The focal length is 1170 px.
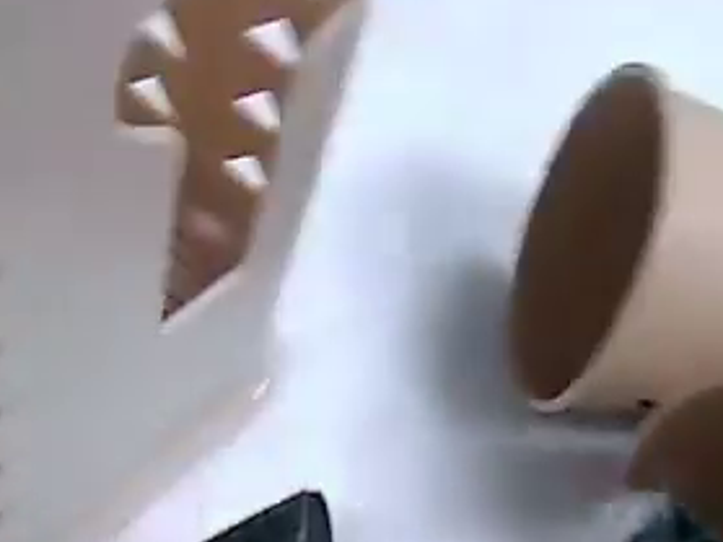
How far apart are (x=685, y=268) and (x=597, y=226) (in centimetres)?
5.4

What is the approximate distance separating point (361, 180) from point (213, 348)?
0.09 m

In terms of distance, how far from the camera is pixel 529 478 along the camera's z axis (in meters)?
0.25

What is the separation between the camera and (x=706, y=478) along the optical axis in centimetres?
21.7

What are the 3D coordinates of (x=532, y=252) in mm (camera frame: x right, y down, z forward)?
(38, -4, 260)

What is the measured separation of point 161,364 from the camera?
0.642 ft

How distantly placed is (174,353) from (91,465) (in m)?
0.02

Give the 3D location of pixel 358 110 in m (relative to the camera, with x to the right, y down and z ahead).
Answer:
(-0.001, -0.041, 0.302)

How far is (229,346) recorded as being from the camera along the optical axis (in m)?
0.22

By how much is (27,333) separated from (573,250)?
0.452ft

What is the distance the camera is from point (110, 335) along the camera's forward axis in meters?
0.17

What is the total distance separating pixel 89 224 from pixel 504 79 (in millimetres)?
192

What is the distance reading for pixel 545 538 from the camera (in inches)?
9.43

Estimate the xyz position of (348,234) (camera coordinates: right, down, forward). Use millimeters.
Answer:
(-3, -8, 277)

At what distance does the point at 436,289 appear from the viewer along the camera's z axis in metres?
0.27

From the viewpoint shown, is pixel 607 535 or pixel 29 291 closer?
pixel 29 291

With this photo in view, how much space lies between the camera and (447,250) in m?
0.28

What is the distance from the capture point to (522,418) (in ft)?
0.84

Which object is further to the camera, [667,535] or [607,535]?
[607,535]

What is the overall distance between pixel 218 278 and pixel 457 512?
7.7cm
